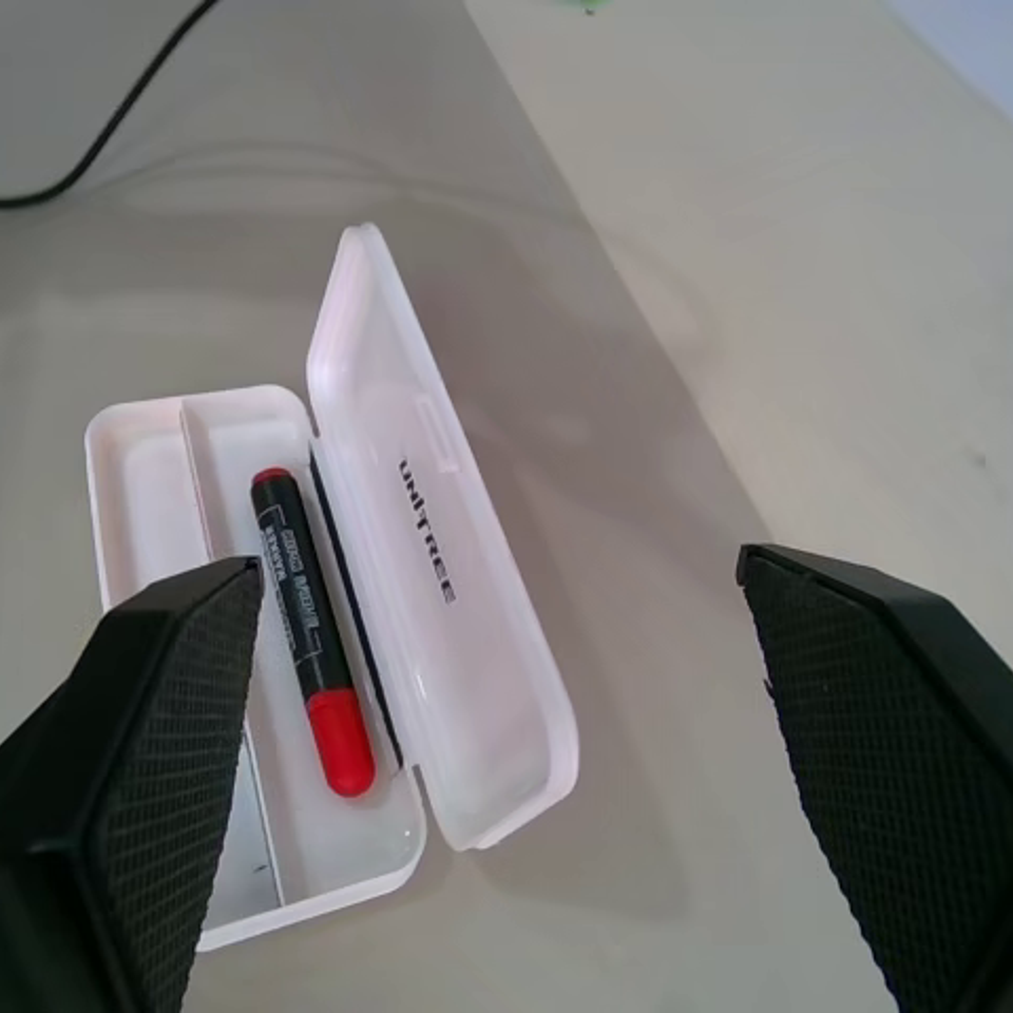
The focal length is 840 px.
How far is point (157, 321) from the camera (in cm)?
38.1
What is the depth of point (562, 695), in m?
0.195
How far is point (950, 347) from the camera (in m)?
0.472
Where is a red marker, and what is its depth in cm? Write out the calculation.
Location: (283, 522)
Endpoints: (268, 471), (356, 793)
Size in the image = √((356 − 268)² + (793 − 471)²) = 334 px
True size ≈ 12.1 cm
Distance = focal length × true size ÷ size in the image = 840 × 12.1 ÷ 334 = 30.4 cm
